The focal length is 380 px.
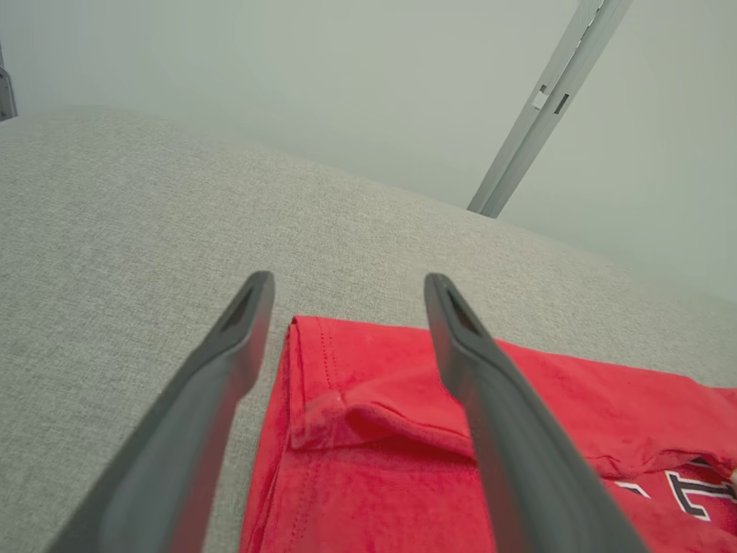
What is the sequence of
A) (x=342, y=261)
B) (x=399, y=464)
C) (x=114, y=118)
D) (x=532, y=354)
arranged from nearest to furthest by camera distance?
(x=399, y=464), (x=532, y=354), (x=342, y=261), (x=114, y=118)

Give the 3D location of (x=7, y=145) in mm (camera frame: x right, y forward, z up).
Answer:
(-306, 276, 111)

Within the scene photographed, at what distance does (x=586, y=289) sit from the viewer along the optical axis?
39.2 centimetres

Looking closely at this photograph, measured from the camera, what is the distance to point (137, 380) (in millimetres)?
173

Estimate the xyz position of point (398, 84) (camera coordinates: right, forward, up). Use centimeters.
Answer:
(5.3, 65.2, 33.8)

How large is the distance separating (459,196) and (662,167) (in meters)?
0.379

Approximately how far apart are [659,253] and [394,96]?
668 mm

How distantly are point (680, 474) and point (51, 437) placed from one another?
34.5 cm

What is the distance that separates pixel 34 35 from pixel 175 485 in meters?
0.930

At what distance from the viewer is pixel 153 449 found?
0.058 metres

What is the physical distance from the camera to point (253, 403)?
0.185 m

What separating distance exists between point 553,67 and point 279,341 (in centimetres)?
68.0

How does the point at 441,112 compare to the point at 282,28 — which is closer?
the point at 282,28

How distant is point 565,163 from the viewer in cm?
73.9

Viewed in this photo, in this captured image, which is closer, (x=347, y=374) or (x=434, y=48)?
(x=347, y=374)

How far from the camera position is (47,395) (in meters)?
0.154

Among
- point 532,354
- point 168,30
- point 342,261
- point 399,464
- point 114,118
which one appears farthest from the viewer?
point 168,30

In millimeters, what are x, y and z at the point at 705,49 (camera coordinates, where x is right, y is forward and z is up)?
(551, 616, 371)

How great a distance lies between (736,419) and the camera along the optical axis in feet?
0.895

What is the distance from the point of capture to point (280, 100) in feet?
2.195

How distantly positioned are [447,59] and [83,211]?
1.985 ft

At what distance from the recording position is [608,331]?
1.120 feet
